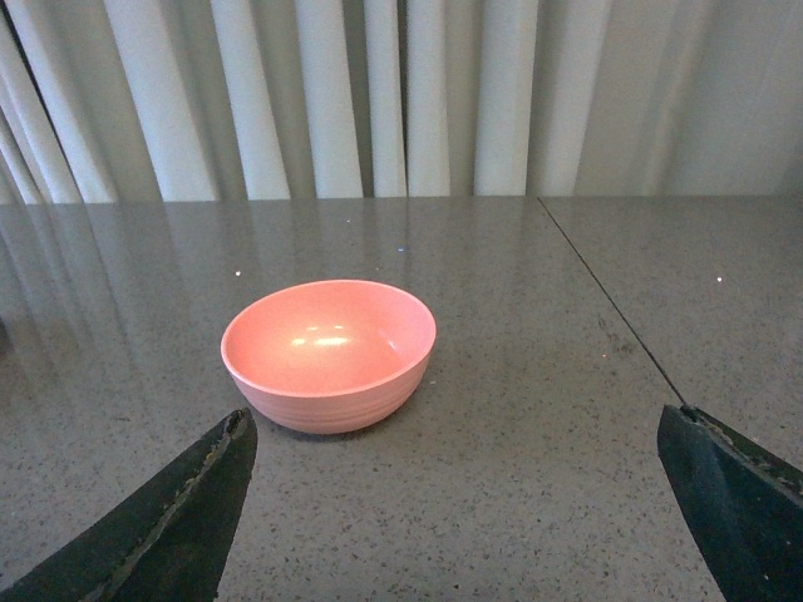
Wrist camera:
Please report the left/right offset of the bowl at (328, 356) from the gripper.
(A) left: 6.6 cm
(B) right: 6.6 cm
=> (A) left: 6.6 cm
What forward advance puts the fingertips level with the bowl at (328, 356)?
(A) 47.9 cm
(B) 23.8 cm
=> (B) 23.8 cm
